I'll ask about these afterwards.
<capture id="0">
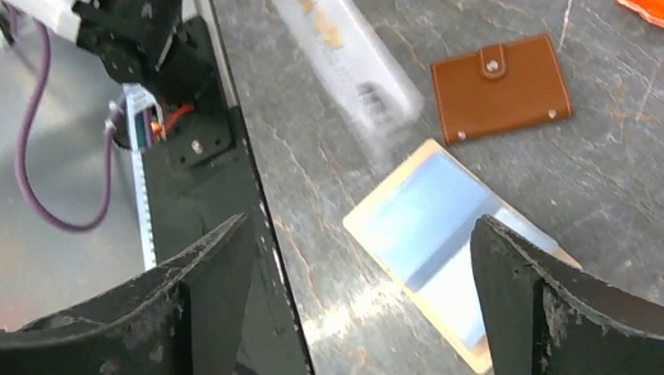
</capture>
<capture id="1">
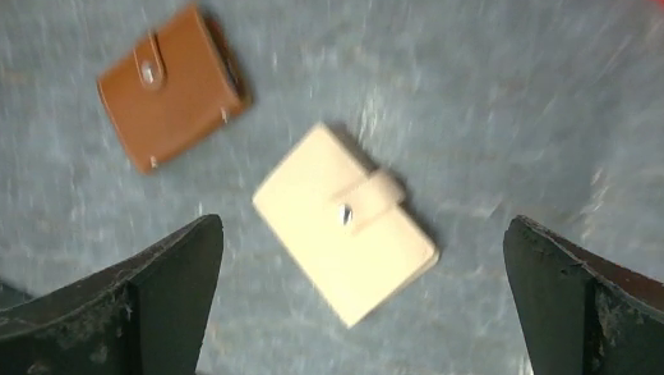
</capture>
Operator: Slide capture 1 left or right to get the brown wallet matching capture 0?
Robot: right
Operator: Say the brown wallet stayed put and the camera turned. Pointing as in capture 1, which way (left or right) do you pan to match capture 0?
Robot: left
